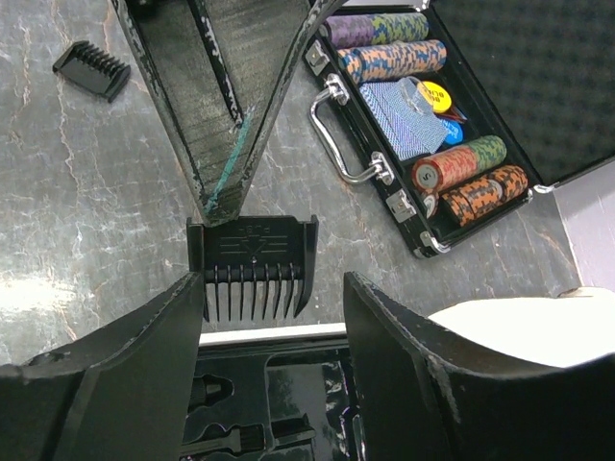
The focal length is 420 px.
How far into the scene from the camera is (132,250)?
0.984ft

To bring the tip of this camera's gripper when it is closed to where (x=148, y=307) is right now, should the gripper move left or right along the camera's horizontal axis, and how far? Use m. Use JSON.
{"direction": "left", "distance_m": 0.028}

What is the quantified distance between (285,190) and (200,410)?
214 millimetres

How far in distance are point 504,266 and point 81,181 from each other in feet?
1.509

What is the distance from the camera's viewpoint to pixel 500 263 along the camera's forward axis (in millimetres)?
505

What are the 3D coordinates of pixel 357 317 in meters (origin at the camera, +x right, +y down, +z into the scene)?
(0.014, 0.025, 0.122)

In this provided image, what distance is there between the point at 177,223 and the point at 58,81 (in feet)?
0.492

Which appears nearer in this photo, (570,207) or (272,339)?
(272,339)

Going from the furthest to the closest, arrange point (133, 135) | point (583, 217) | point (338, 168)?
point (583, 217) → point (338, 168) → point (133, 135)

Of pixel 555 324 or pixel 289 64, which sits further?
pixel 555 324

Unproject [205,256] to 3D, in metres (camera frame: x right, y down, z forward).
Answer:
(-0.037, 0.010, 0.148)

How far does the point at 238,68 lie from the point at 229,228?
0.055 metres

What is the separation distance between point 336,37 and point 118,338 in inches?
17.03

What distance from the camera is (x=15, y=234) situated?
265 mm

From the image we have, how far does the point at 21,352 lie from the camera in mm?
244

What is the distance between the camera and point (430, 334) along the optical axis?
9.0 centimetres

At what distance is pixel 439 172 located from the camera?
44.2 cm

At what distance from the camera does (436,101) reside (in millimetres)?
522

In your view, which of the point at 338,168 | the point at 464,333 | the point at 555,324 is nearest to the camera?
the point at 464,333

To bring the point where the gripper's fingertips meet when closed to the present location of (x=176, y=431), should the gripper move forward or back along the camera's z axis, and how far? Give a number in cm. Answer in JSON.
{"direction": "back", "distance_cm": 4.3}

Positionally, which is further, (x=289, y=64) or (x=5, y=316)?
(x=5, y=316)

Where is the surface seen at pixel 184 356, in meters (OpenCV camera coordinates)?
(-0.035, 0.036, 0.114)

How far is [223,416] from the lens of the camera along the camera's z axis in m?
0.240

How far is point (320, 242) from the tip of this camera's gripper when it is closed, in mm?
240

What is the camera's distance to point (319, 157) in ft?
1.402

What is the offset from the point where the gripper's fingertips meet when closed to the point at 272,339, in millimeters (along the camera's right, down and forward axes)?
(-10, 52, 117)
